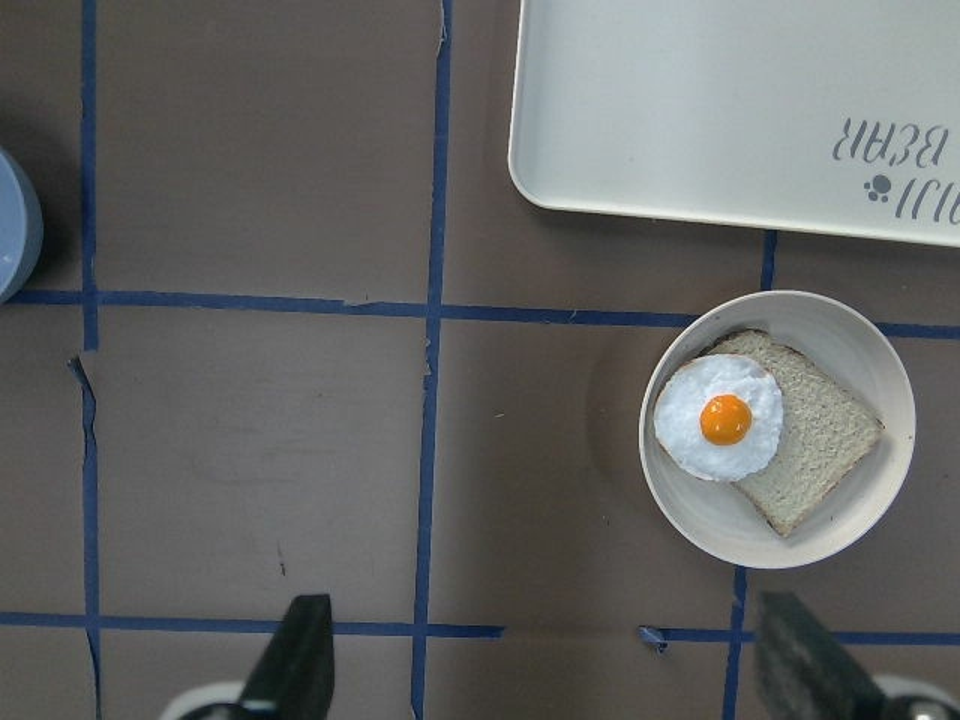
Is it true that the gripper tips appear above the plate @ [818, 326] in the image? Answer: No
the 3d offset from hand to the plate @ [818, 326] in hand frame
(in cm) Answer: Right 22.7 cm, up 4.7 cm and forward 34.2 cm
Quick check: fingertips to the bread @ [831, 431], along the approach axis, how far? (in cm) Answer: 33.6 cm
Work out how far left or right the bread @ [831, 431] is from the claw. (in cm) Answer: Right 23.7 cm
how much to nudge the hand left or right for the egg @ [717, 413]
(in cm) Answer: Right 14.9 cm
